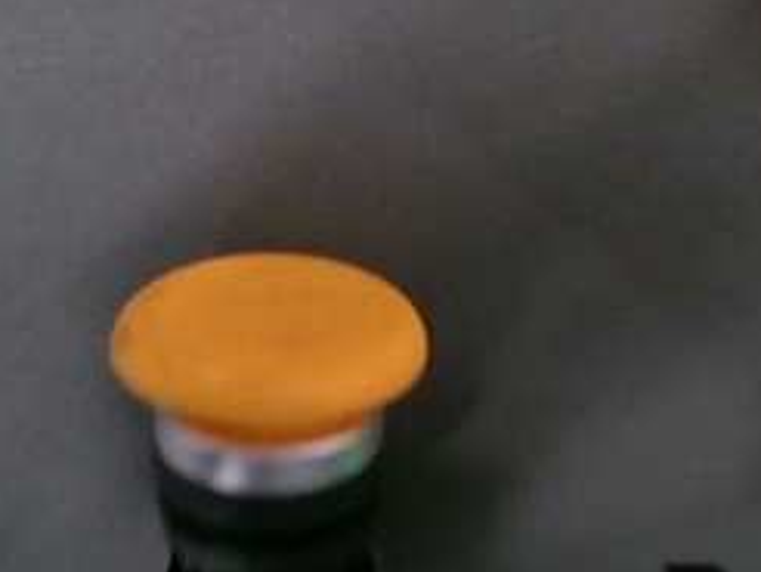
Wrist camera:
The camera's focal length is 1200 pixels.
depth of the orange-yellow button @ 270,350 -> 5.6 inches
